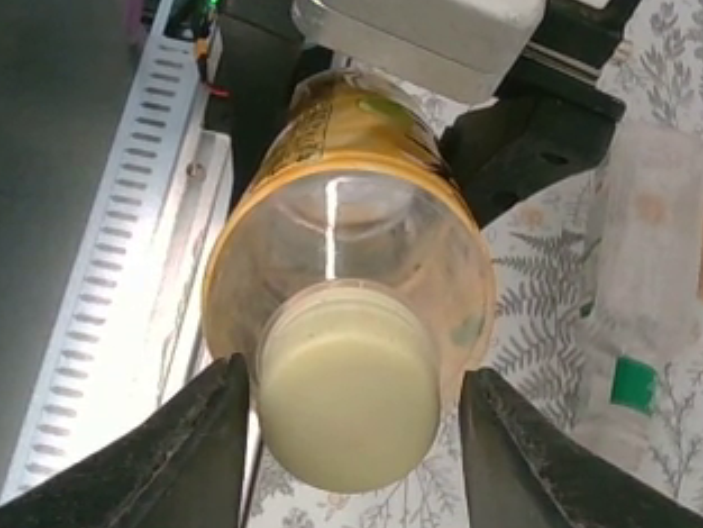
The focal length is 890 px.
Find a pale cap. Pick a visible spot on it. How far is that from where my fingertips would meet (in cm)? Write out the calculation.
Where the fingertips would meet: at (353, 384), depth ≈ 14.9 cm
Pale cap: at (342, 383), depth ≈ 14.1 cm
Forward = object depth - fingertip depth = 14.1 - 14.9 = -0.8 cm
Right of the fingertips ≈ -0.2 cm
Down from the fingertips ≈ -0.1 cm
Straight-line distance = √(forward² + right² + down²) = √((-0.8)² + (-0.2)² + (-0.1)²) = 0.8 cm
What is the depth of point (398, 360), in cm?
14.1
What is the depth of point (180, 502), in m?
0.09
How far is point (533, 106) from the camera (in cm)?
21.7
